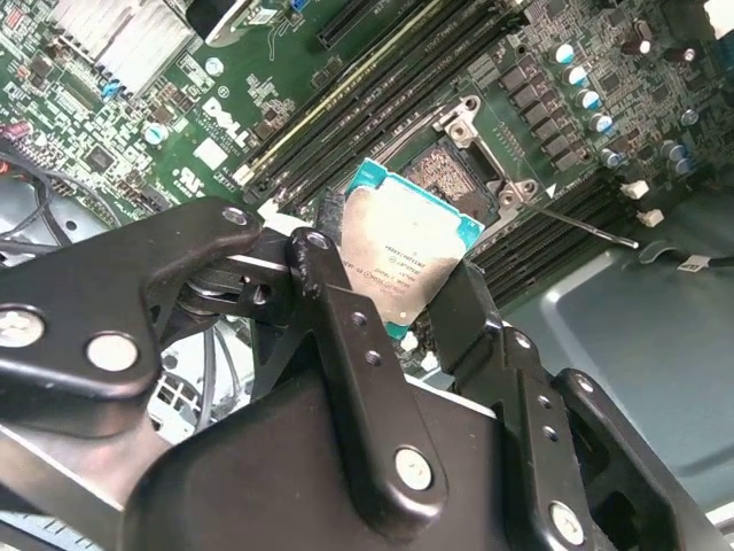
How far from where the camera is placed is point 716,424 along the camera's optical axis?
16.7cm

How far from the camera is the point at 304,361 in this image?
0.092 meters

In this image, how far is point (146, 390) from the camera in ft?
0.201

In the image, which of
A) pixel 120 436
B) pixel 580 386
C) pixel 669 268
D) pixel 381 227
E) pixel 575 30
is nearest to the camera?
pixel 120 436

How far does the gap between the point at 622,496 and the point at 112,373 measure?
9.8cm

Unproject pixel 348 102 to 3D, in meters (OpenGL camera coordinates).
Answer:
(-0.008, 0.082, -0.219)

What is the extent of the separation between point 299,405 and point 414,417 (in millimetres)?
18

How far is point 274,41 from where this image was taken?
20.9cm

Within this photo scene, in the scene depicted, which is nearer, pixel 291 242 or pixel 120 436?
pixel 120 436

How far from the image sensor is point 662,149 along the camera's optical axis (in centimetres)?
23.7

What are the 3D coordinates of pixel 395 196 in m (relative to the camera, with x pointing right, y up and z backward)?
(0.009, 0.023, -0.137)

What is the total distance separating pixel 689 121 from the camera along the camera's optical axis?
0.751 feet

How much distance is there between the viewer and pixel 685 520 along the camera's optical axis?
83 mm

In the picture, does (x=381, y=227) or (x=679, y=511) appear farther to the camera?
(x=381, y=227)

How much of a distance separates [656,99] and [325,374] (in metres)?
0.235

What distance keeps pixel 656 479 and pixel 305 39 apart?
0.689ft

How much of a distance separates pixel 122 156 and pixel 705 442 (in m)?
0.287

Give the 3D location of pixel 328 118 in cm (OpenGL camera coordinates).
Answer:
(-1.8, 7.6, -22.3)

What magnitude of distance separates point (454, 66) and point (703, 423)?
182 mm

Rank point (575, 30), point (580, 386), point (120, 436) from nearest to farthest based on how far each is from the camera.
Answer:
point (120, 436)
point (580, 386)
point (575, 30)

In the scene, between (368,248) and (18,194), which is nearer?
(368,248)

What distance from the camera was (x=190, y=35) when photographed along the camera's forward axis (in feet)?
0.665

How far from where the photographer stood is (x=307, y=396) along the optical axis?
74 millimetres
